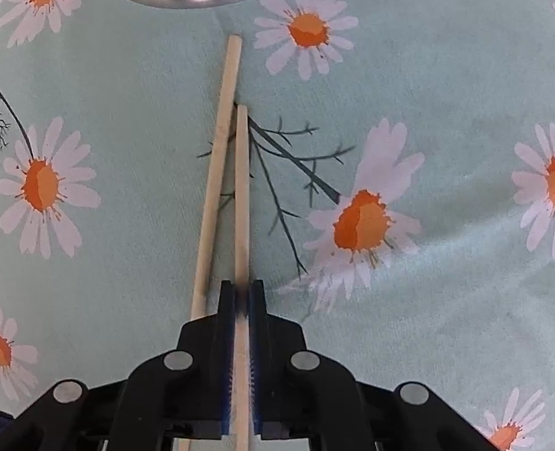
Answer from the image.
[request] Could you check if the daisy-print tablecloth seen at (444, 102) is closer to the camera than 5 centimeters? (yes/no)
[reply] No.
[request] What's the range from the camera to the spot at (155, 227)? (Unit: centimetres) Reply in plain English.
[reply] Depth: 12.9 centimeters.
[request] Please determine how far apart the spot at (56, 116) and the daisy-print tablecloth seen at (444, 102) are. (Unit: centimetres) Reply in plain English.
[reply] It comes to 16.1 centimeters.
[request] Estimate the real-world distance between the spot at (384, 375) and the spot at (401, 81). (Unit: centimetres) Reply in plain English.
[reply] Just about 11.8 centimeters.
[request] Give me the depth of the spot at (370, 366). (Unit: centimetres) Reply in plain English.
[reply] Depth: 13.4 centimeters.
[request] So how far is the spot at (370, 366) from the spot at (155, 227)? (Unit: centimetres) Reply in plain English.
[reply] Best guess: 10.3 centimeters.
